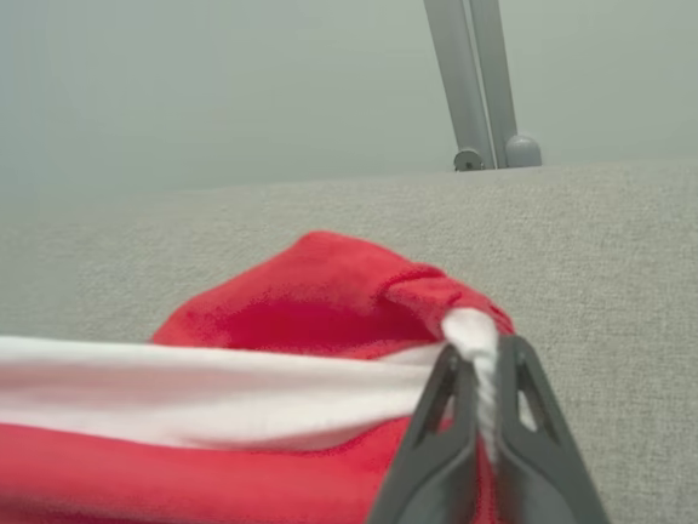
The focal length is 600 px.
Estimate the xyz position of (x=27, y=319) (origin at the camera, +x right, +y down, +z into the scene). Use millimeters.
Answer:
(-175, 33, 365)

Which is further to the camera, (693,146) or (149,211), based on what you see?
(693,146)

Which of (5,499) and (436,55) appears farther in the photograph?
(436,55)

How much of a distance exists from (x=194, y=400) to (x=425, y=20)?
1.934 feet

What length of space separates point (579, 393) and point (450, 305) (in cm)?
11.3

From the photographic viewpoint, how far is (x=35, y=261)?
43.7 cm

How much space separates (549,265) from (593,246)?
24 millimetres

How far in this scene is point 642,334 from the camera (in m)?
0.208

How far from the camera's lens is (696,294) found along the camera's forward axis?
21.7 centimetres

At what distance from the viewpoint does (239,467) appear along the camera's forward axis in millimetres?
107

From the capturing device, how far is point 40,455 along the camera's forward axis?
0.120 m

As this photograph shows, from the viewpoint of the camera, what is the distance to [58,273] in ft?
1.332

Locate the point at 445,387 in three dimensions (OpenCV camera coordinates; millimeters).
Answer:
(15, 20, 91)

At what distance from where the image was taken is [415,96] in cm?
68.0

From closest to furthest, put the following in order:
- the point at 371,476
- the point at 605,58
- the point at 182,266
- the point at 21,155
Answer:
the point at 371,476 < the point at 182,266 < the point at 605,58 < the point at 21,155

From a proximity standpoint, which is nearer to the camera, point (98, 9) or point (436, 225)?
point (436, 225)

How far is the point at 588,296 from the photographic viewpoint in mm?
235

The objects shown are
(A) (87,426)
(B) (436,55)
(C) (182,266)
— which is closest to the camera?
(A) (87,426)

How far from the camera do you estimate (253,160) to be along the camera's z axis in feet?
2.698

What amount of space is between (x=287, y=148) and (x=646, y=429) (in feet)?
2.188

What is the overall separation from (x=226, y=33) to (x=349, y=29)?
0.149 m

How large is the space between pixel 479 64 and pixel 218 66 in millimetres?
310

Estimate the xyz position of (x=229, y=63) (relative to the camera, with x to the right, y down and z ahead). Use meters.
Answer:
(-0.133, -0.228, 0.749)
